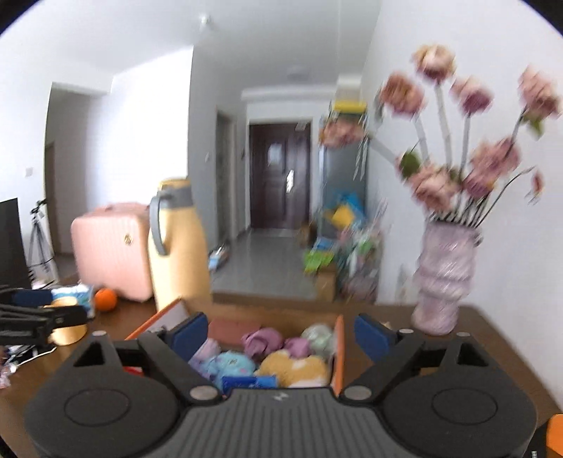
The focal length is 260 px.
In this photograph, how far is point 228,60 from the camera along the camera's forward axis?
2.738 metres

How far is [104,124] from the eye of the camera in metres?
2.655

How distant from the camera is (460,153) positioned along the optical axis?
705 mm

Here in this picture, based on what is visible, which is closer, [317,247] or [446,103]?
[446,103]

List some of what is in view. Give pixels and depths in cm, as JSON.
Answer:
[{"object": "yellow plush toy", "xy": [295, 367], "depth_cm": 34.2}]

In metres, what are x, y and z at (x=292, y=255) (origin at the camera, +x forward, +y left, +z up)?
(3.721, -0.152, -0.029)

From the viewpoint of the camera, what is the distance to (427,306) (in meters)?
0.499

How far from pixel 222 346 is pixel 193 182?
280.4cm

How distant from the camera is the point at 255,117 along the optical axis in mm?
4437

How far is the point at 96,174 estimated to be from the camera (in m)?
2.871

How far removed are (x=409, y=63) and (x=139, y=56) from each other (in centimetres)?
302.0

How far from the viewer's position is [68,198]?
3057 mm

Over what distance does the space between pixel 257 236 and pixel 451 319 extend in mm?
4418

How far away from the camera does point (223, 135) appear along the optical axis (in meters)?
3.790

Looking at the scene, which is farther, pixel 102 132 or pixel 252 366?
pixel 102 132

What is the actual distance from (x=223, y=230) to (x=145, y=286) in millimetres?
3631

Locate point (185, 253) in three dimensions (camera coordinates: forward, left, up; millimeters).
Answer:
(523, 203, -1)

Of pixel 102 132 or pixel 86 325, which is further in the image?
pixel 102 132
